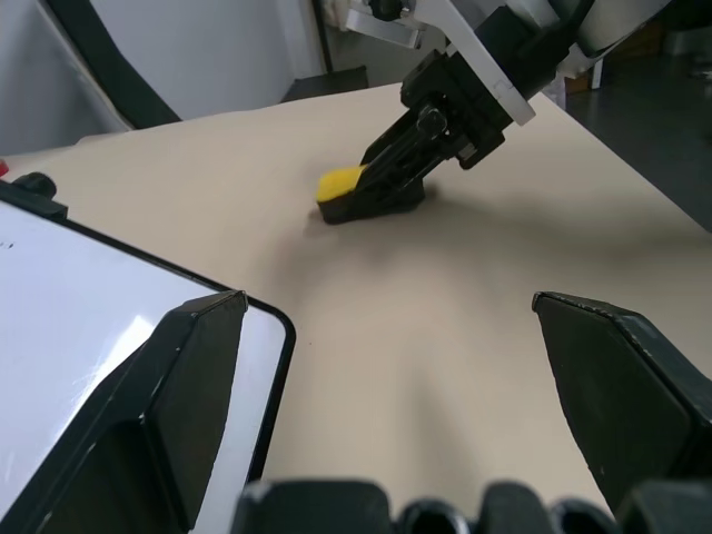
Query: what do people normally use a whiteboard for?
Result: it's for writing or drawing with dry-erase markers and wiping it clean again.
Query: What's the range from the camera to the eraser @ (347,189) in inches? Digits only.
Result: 10.9
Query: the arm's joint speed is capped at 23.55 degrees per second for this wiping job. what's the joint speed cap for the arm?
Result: 23.55 degrees per second
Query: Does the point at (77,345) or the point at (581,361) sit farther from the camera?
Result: point at (77,345)
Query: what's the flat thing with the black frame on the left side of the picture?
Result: a whiteboard
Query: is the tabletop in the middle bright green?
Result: no, it's beige
